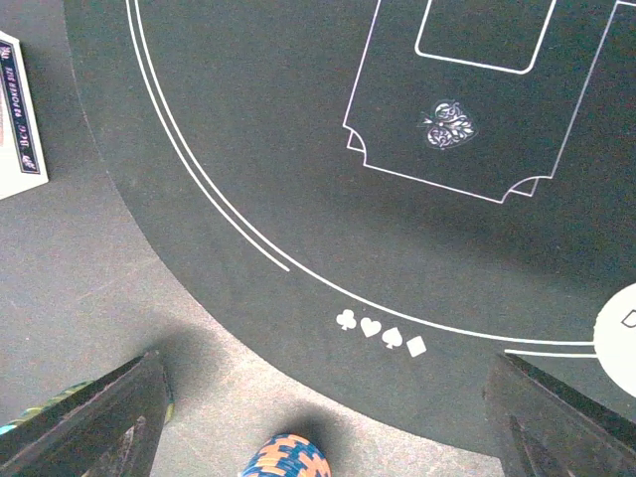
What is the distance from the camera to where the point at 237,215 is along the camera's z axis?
7.55 inches

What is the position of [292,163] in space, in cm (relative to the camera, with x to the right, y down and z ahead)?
(-1.0, -3.5, 18.1)

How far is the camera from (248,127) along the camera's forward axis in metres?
0.187

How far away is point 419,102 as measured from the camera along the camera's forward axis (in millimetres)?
161

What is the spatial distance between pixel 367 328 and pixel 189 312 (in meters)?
0.096

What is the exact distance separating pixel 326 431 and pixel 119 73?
216 millimetres

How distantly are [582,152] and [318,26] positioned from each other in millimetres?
120

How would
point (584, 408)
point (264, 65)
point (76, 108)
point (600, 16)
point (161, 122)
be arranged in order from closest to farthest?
point (584, 408)
point (600, 16)
point (264, 65)
point (161, 122)
point (76, 108)

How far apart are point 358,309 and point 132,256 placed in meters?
0.130

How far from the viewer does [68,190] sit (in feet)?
0.749

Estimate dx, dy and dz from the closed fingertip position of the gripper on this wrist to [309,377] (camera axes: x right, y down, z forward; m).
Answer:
(-0.005, 0.032, 0.090)

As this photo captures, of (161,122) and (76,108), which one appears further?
(76,108)

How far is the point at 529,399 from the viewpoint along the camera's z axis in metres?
0.074

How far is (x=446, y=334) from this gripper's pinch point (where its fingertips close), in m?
0.087

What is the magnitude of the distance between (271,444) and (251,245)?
9.6cm

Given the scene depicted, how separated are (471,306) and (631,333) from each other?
0.055 metres

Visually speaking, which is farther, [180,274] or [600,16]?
[180,274]

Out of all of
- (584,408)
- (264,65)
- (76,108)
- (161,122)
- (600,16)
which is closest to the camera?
(584,408)

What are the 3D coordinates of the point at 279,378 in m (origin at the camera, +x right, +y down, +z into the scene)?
(-0.017, 0.069, 0.193)

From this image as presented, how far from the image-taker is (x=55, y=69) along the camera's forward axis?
22.6cm

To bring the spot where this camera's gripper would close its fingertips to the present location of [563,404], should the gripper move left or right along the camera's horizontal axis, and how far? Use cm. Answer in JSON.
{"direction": "right", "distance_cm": 3.9}

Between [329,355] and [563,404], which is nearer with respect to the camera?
[563,404]

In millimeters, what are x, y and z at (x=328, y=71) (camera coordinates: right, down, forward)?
(6, -75, 173)

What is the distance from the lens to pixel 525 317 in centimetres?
15.4

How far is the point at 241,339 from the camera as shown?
0.195 metres

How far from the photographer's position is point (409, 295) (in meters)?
0.168

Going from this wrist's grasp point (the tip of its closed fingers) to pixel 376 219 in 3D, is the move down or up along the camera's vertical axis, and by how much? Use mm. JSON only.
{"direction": "up", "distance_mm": 42}
